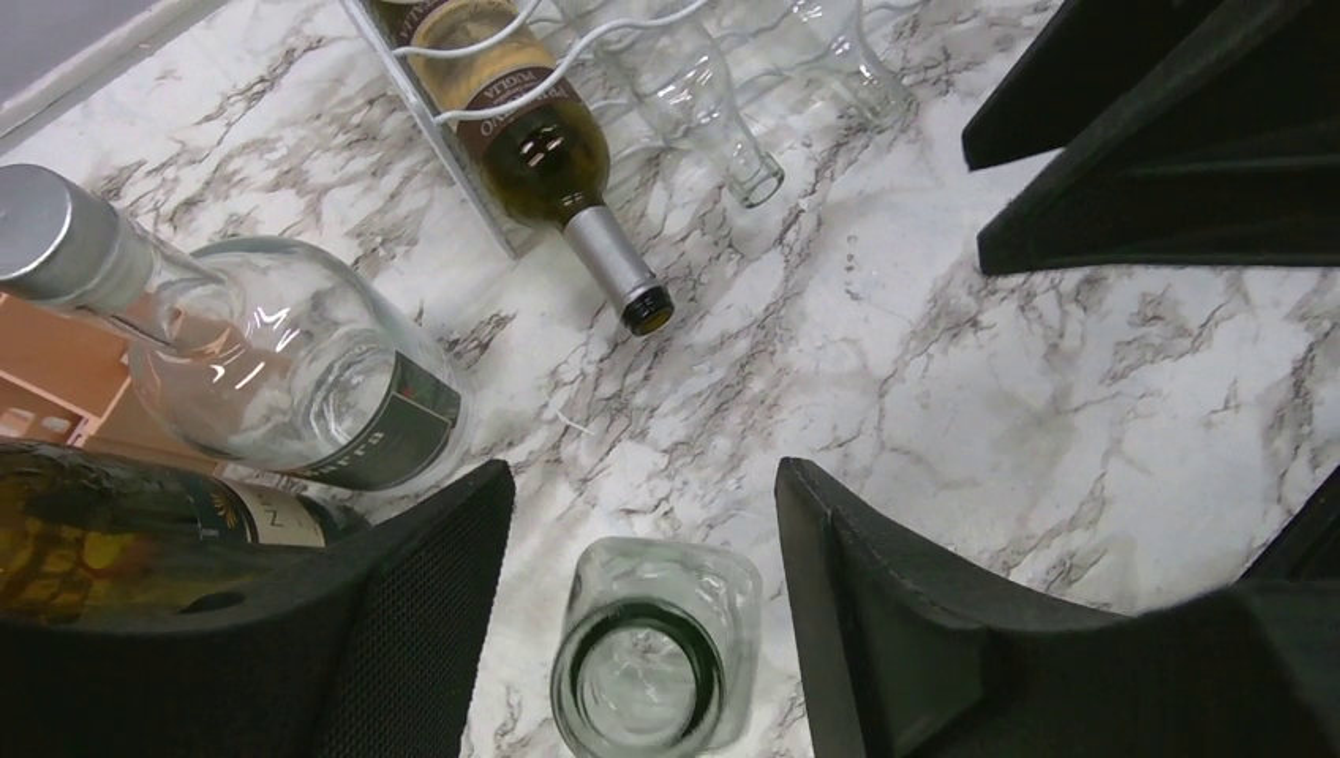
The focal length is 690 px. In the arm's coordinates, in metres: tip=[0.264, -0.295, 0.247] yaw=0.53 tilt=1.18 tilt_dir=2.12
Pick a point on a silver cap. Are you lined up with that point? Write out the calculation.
Silver cap: pixel (57, 221)
Going straight down, the gripper lands at: (675, 553)
Error right in the picture ≈ -0.146 m
Error up in the picture ≈ 0.063 m
Picture right, in the arm's axes = (cos(yaw), sin(yaw)) = (cos(0.53), sin(0.53)) = (0.863, 0.506)
Picture up, in the arm's axes = (-sin(yaw), cos(yaw)) = (-0.506, 0.863)
Move = error right × picture right + error up × picture up = -0.146 × (0.863, 0.506) + 0.063 × (-0.506, 0.863) = (-0.158, -0.020) m
Target = tip + move = (0.264, -0.295) + (-0.158, -0.020) = (0.106, -0.315) m
Length of the move = √((-0.158)² + (-0.020)²) = 0.159 m
Lined up (within 0.02 m)? 0.159 ≥ 0.02, so no
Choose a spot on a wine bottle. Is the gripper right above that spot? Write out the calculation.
Wine bottle: pixel (538, 149)
Going straight down, the gripper lands at: (675, 553)
Error right in the picture ≈ -0.070 m
Error up in the picture ≈ 0.200 m
Picture right, in the arm's axes = (cos(yaw), sin(yaw)) = (cos(0.53), sin(0.53)) = (0.863, 0.506)
Picture up, in the arm's axes = (-sin(yaw), cos(yaw)) = (-0.506, 0.863)
Move = error right × picture right + error up × picture up = -0.070 × (0.863, 0.506) + 0.200 × (-0.506, 0.863) = (-0.162, 0.137) m
Target = tip + move = (0.264, -0.295) + (-0.162, 0.137) = (0.102, -0.158) m
Length of the move = √((-0.162)² + 0.137²) = 0.212 m
Lined up (within 0.02 m)? 0.212 ≥ 0.02, so no
